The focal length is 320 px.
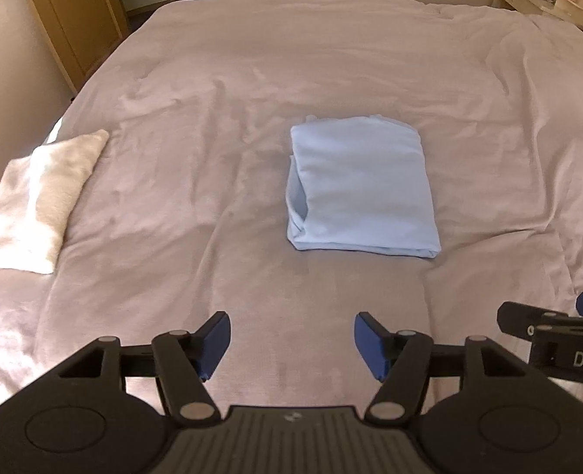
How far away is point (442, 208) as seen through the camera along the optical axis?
0.493 metres

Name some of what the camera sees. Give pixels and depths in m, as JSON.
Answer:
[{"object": "light blue garment", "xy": [362, 188], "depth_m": 0.505}]

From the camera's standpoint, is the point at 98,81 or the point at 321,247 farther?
the point at 98,81

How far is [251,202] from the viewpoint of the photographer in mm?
519

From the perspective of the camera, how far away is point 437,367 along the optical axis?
0.089m

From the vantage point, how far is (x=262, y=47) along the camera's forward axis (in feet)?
2.424

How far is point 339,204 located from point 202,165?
0.249 metres

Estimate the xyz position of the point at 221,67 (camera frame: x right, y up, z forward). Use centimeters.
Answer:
(-16.3, 39.4, 66.9)

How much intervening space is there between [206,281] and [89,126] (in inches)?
20.70

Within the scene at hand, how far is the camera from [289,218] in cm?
49.4

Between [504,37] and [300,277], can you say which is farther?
[504,37]

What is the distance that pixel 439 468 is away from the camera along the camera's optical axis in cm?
4.4

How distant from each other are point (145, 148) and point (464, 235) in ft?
1.944

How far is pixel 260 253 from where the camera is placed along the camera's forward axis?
47.1 cm

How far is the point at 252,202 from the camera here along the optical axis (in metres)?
0.518

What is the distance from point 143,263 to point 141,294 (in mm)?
52

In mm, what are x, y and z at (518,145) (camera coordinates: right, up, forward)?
(483, 200, 549)
